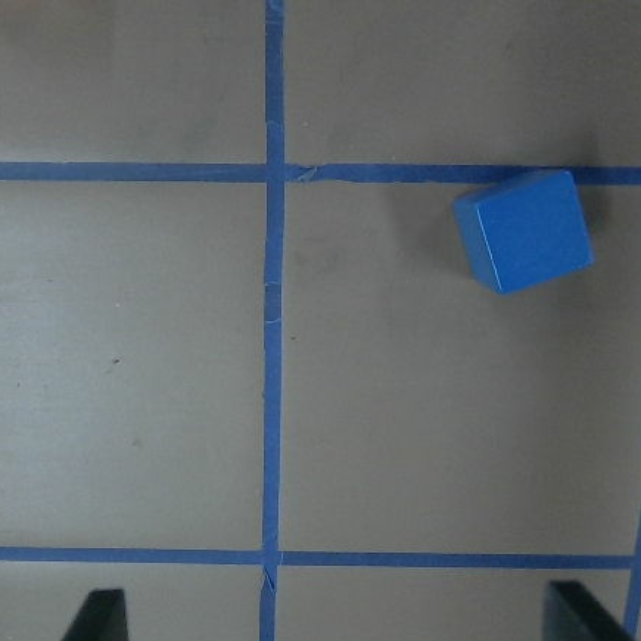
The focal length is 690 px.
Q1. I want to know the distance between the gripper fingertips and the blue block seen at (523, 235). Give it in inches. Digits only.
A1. 9.4

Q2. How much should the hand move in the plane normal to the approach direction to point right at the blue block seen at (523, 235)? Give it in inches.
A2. 4.3 to the right / 3.8 up

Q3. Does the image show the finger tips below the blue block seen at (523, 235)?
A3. yes

